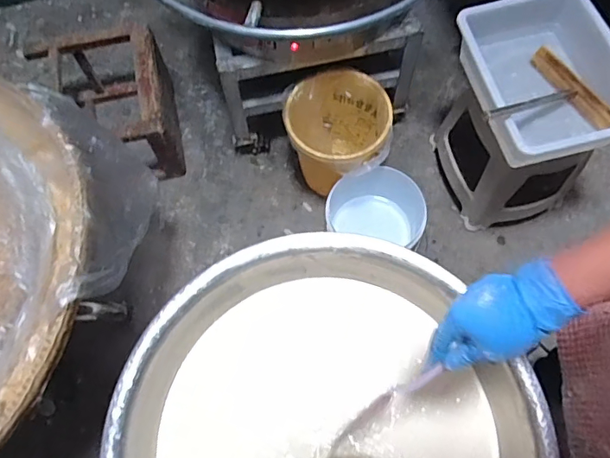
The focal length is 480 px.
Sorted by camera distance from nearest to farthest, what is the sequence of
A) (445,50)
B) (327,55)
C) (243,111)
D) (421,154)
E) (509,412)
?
(509,412), (327,55), (243,111), (421,154), (445,50)

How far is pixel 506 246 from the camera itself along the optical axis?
1257mm

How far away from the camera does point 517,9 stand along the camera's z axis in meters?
1.017

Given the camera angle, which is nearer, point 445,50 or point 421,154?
point 421,154

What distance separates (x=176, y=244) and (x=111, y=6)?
92.8 cm

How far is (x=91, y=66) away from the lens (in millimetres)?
1401

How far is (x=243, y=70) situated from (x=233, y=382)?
2.264ft

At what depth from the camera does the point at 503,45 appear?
1.060 meters

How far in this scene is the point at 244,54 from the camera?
1.089m

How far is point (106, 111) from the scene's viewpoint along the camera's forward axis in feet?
4.768

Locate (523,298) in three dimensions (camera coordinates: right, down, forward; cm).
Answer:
(17.8, 5.7, 39.2)

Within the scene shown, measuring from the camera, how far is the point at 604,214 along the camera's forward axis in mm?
1272

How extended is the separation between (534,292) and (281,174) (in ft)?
3.299

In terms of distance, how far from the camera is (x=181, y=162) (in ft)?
4.369

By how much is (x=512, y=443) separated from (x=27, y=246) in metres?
0.740

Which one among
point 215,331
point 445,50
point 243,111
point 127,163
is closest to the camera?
point 215,331

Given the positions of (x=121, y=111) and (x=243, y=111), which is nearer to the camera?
(x=243, y=111)

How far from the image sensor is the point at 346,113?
125.8cm

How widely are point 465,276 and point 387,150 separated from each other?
0.408m

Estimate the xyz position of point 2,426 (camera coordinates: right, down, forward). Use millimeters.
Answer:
(-405, 264, 642)

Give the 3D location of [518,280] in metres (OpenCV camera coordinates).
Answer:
(0.186, 0.045, 0.417)

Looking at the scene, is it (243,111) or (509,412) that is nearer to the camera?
(509,412)

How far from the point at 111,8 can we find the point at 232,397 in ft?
4.810
